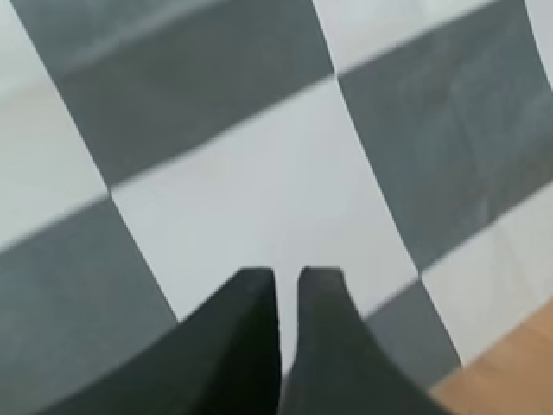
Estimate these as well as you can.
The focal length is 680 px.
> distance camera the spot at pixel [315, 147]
About 42.7 centimetres
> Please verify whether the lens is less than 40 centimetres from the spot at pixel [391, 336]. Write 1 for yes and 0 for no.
0
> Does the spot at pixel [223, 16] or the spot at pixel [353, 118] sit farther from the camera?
The spot at pixel [353, 118]
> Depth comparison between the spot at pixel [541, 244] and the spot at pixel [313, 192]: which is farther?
The spot at pixel [541, 244]
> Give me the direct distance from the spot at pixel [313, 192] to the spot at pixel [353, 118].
About 5.5 centimetres
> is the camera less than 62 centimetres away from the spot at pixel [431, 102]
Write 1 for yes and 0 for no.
1
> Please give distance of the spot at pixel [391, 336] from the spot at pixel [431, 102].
About 16.4 centimetres
